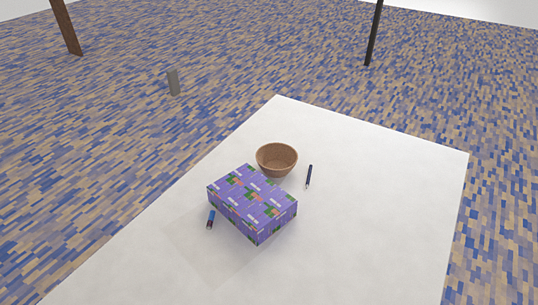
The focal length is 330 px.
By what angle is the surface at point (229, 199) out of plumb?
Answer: 90 degrees
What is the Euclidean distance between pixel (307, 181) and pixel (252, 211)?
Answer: 21 cm
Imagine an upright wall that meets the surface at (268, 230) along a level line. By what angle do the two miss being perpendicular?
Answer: 90 degrees
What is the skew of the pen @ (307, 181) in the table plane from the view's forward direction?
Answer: 12 degrees
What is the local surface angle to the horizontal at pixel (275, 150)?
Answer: 66 degrees
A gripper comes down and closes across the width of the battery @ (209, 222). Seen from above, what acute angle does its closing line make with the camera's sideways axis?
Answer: 3 degrees
